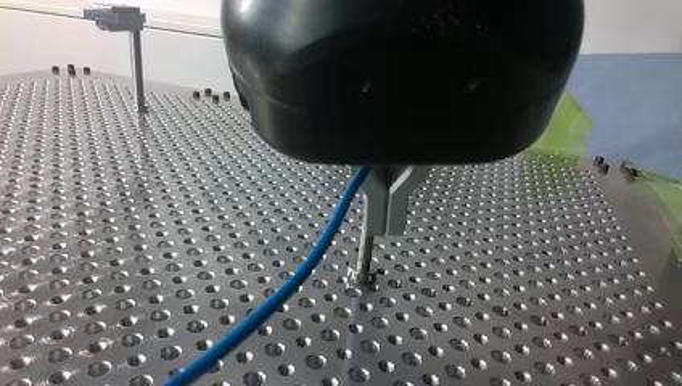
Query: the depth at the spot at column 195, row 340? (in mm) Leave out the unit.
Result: 223
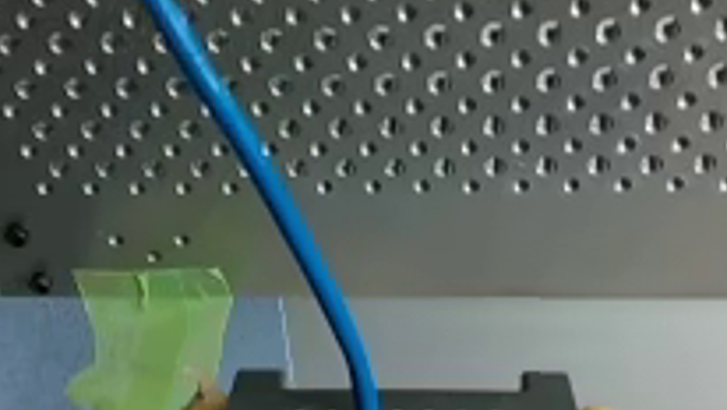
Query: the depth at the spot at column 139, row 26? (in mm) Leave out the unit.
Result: 396
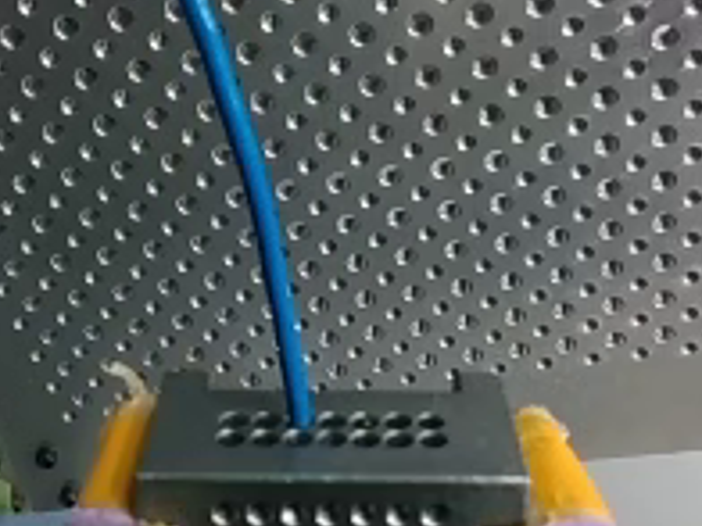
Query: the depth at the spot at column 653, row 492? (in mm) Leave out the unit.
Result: 571
